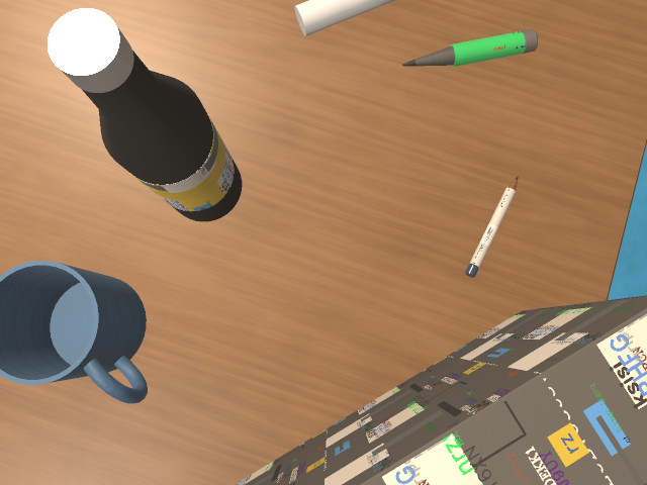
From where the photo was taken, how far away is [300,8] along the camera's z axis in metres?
0.460

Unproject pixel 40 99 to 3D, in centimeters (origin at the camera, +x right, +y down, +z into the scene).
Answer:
(-23.6, -11.9, 47.7)

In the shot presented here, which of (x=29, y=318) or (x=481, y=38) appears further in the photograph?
(x=481, y=38)

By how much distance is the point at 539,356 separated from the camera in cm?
27.3

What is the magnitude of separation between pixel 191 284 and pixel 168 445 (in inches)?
4.81

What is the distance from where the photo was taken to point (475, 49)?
18.14 inches

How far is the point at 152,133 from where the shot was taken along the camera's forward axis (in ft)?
0.968

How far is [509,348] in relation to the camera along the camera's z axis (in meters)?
0.333

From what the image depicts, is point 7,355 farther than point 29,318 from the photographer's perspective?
No

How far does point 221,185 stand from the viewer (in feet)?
1.314

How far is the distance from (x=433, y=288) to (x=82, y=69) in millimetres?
302

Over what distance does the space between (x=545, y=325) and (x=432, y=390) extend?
76 mm

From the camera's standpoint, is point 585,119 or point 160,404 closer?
point 160,404

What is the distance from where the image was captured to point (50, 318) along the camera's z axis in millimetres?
443

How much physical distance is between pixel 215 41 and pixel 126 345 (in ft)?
0.849

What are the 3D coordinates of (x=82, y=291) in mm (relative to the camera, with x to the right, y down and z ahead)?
(-189, 38, 447)

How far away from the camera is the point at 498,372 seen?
0.289 metres
